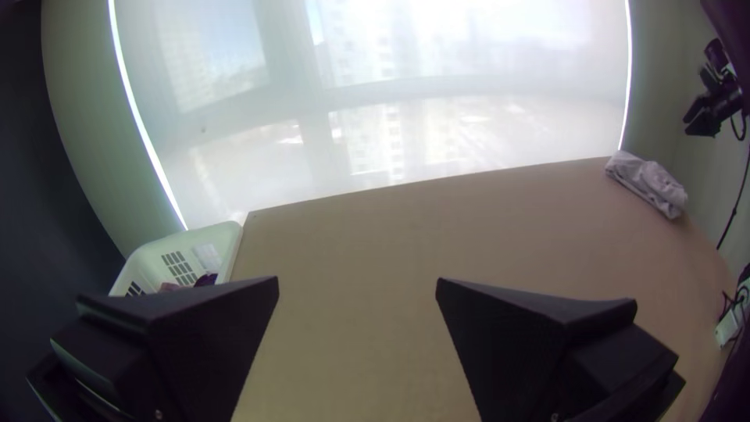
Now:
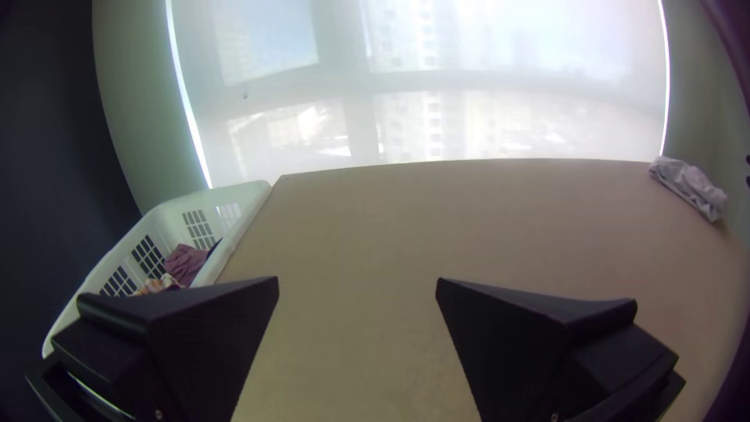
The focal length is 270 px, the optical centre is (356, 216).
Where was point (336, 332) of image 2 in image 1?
[328, 378]
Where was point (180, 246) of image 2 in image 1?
[164, 285]
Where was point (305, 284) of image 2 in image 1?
[294, 337]
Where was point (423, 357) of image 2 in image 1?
[397, 392]
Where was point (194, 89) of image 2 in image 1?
[151, 122]
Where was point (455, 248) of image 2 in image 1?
[417, 290]
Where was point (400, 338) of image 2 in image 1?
[378, 379]
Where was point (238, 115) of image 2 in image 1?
[198, 145]
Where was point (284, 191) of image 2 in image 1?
[256, 228]
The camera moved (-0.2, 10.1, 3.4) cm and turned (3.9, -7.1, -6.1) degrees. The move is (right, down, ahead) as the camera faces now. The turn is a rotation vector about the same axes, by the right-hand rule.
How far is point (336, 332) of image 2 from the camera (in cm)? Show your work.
Same point in image 1: (328, 378)
Lens distortion: too large to triangulate
Estimated depth ≈ 23.7 cm
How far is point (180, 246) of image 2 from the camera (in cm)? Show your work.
Same point in image 1: (164, 285)
Lens distortion: too large to triangulate
Estimated depth ≈ 63.9 cm
